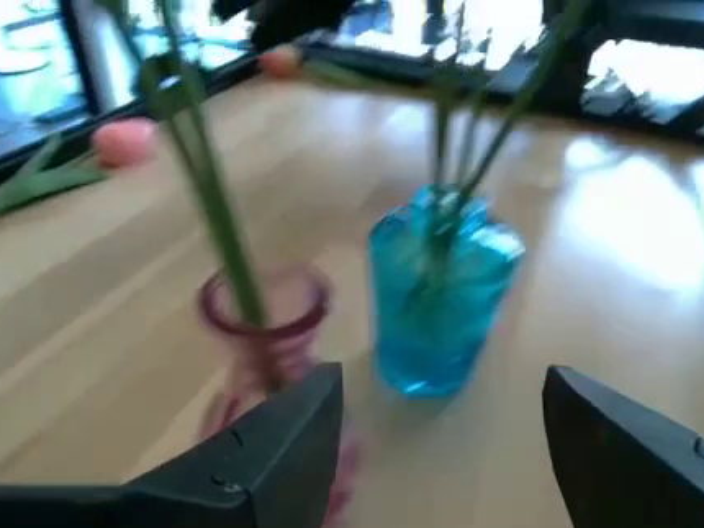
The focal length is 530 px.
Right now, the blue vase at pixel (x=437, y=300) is 13.4 centimeters from the gripper tips.
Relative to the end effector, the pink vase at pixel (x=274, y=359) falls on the left.
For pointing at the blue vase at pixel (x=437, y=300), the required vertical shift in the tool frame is down.
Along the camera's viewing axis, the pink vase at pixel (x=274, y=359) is 16.8 centimeters out.
